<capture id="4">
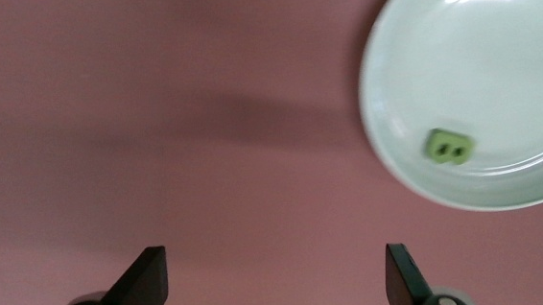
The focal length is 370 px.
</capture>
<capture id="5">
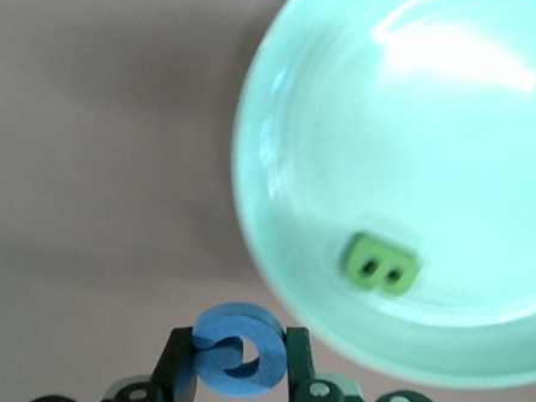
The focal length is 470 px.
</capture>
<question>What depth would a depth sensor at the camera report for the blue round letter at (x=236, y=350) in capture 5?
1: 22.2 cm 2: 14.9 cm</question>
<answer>2</answer>
